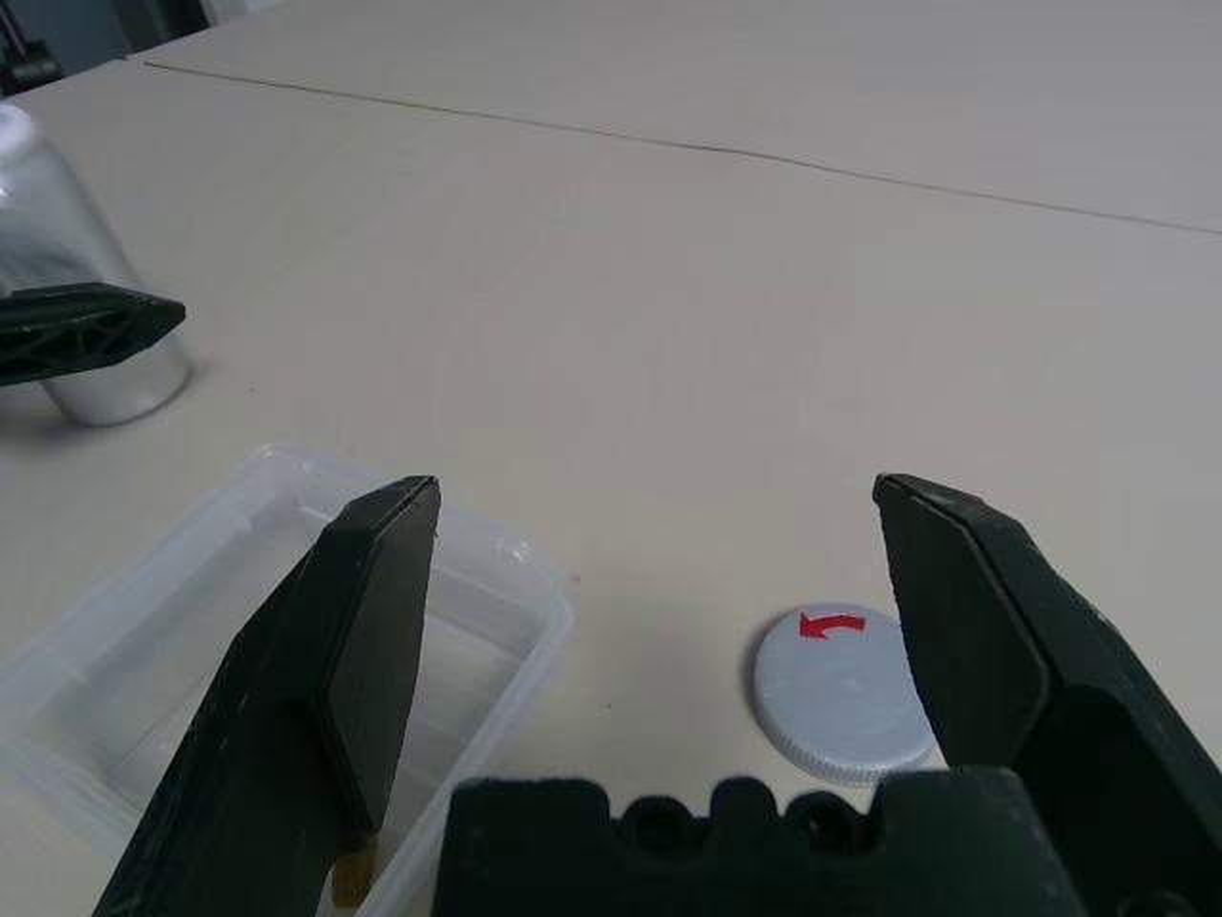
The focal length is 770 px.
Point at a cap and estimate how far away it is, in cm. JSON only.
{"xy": [837, 705], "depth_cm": 19.9}
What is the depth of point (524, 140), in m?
0.502
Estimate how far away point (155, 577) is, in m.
0.217
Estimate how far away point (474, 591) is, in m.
0.235
